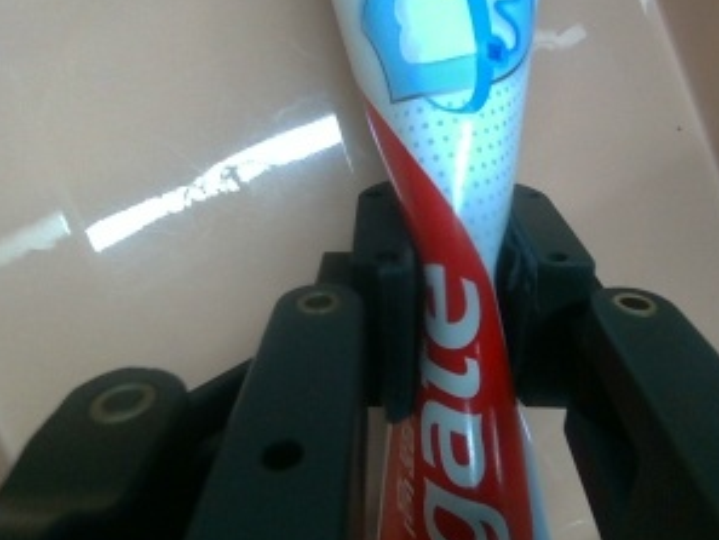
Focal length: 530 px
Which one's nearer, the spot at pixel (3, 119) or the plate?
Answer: I can't find the plate in this picture.
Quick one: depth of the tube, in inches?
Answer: 3.4 inches.
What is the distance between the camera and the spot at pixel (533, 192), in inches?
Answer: 4.0 inches.
